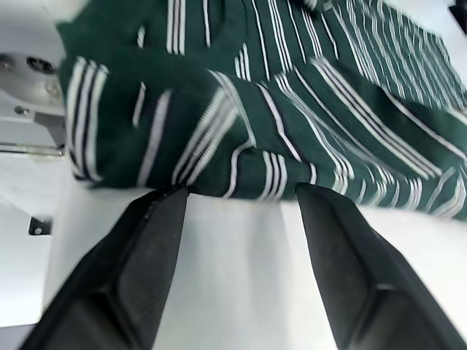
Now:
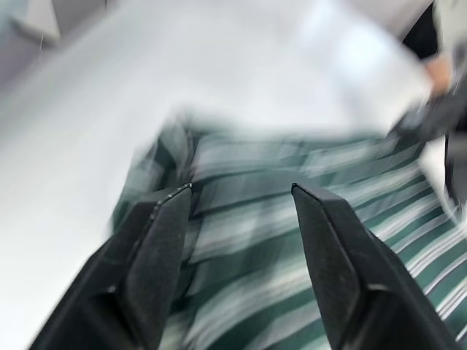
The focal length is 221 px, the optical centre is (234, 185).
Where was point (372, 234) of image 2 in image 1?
on the gripper
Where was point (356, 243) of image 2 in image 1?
on the gripper
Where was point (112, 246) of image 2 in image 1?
on the gripper
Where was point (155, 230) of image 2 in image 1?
on the gripper
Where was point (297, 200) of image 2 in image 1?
on the gripper
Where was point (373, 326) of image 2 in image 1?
on the gripper
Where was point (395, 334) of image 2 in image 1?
on the gripper
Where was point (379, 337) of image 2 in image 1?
on the gripper
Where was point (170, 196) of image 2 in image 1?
on the gripper
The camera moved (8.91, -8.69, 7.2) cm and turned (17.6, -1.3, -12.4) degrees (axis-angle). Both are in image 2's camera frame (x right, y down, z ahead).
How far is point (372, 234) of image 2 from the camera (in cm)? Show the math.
In image 1: it moves with the camera, so can't triangulate
Estimated depth ≈ 6.2 cm
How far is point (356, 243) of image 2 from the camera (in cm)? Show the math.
In image 1: it moves with the camera, so can't triangulate
Estimated depth ≈ 5.9 cm
